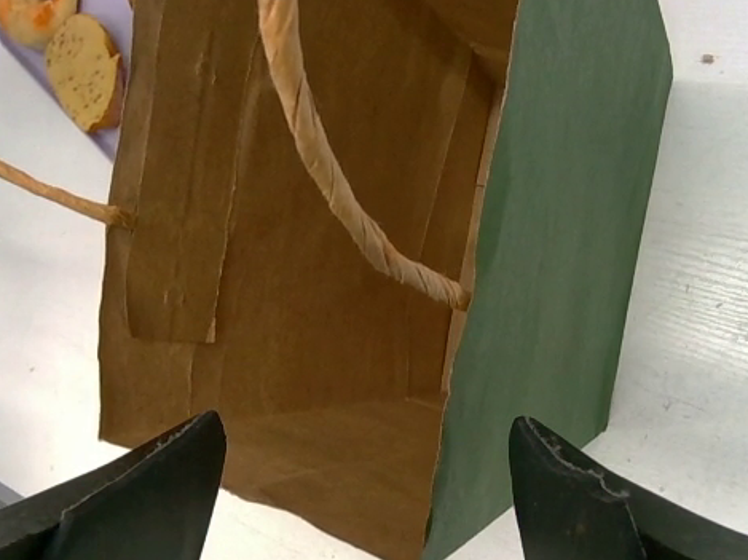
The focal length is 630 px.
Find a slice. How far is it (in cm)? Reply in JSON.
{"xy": [80, 55], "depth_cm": 56.3}
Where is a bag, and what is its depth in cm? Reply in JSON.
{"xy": [243, 308], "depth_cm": 23.8}
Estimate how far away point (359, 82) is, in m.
0.275
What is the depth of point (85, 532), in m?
0.083
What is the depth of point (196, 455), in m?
0.131
